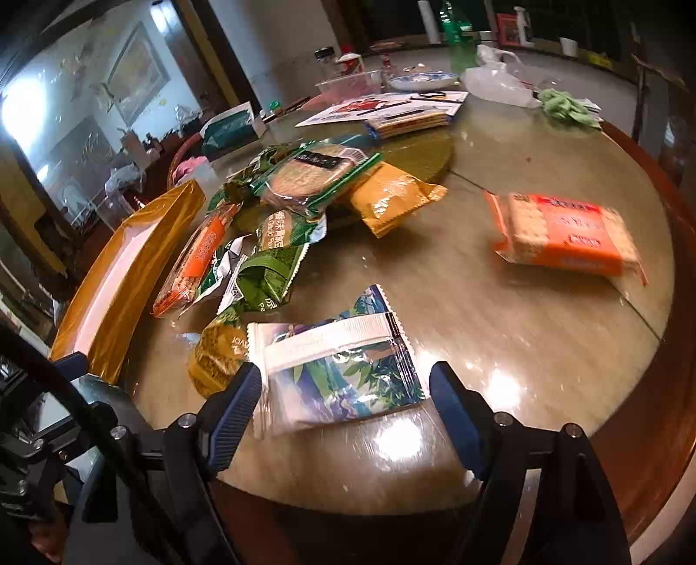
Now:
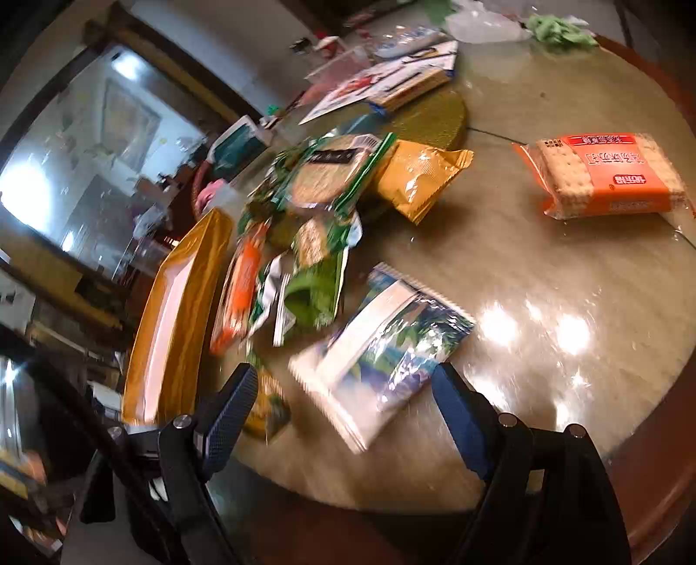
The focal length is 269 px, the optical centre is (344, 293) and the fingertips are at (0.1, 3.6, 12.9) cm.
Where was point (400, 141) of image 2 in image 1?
[384, 163]
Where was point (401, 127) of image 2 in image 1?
[388, 154]
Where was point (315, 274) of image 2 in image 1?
[273, 259]
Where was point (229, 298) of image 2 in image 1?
[184, 263]
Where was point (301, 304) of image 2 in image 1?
[252, 283]
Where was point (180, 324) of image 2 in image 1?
[126, 284]
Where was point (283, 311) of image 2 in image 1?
[233, 287]
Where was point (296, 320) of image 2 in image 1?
[243, 297]
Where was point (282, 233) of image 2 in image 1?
[248, 219]
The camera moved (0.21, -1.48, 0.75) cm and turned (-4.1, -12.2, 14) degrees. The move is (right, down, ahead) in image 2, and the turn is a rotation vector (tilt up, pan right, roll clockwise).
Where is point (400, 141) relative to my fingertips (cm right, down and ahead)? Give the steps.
Same point in image 1: (384, 163)
Lens distortion: too large to triangulate
Depth by eye: about 17.3 cm
Right of the camera: about 4.2 cm
Down from the camera: about -11.3 cm
Offset = (right, down, depth) - fingertips = (4.2, -11.3, 17.3) - (0.1, 3.6, 12.9) = (4.1, -14.9, 4.4) cm
Between the fingers? no
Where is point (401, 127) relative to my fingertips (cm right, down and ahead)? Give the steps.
Same point in image 1: (388, 154)
Lens distortion: too large to triangulate
Depth by eye: about 25.4 cm
Right of the camera: about 6.3 cm
Down from the camera: about -18.5 cm
Offset = (right, down, depth) - fingertips = (6.3, -18.5, 25.4) - (0.1, 3.6, 12.9) = (6.2, -22.1, 12.5) cm
Between the fingers? no
